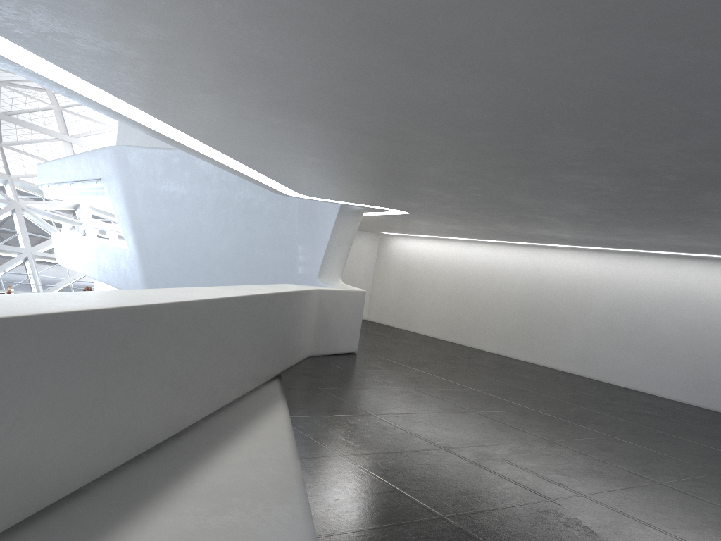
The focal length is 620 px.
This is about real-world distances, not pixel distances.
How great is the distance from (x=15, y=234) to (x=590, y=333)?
43715 millimetres

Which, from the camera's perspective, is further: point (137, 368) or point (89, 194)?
point (89, 194)

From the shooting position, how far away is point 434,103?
17.8 ft

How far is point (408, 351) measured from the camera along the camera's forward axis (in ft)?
62.2

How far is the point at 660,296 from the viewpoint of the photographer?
17.3 meters

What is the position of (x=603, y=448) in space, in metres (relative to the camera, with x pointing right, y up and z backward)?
(3.96, -2.89, -10.17)

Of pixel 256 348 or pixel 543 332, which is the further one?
pixel 543 332

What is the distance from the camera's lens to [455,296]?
77.2 feet

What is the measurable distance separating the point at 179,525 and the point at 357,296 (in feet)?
37.1

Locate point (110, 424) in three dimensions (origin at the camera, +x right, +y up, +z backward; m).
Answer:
(-2.46, -1.51, -6.15)

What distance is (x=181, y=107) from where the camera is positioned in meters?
6.72

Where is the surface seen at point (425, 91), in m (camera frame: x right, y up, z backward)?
(0.53, 1.46, -5.10)

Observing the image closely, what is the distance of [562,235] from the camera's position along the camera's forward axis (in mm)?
15970

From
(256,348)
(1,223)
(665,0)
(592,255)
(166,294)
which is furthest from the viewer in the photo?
(1,223)

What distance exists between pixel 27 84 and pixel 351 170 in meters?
47.7

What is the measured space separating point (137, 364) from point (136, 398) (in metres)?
0.39

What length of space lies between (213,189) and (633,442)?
54.5 feet

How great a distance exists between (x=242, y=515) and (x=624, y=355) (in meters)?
14.9

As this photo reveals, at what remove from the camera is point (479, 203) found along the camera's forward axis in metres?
12.3

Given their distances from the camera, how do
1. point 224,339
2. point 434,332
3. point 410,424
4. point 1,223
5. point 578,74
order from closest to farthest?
point 578,74 → point 224,339 → point 410,424 → point 434,332 → point 1,223

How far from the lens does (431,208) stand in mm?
14159

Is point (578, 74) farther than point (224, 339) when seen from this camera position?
No

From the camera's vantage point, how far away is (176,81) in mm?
5696
